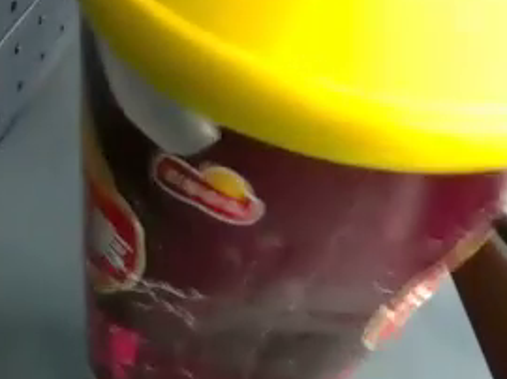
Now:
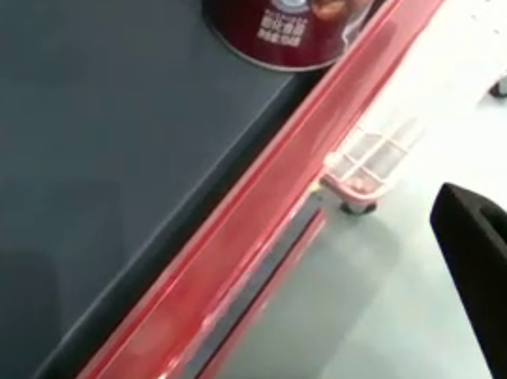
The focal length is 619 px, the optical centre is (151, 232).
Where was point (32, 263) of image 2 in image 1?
out of view
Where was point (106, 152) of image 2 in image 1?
out of view
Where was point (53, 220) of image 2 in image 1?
out of view
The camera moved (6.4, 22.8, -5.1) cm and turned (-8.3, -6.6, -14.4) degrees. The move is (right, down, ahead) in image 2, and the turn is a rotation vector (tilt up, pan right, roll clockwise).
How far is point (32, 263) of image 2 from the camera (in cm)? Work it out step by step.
Same point in image 1: out of view, so can't triangulate
Estimated depth ≈ 21.0 cm
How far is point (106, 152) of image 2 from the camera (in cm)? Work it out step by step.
Same point in image 1: out of view, so can't triangulate
Estimated depth ≈ 23.1 cm
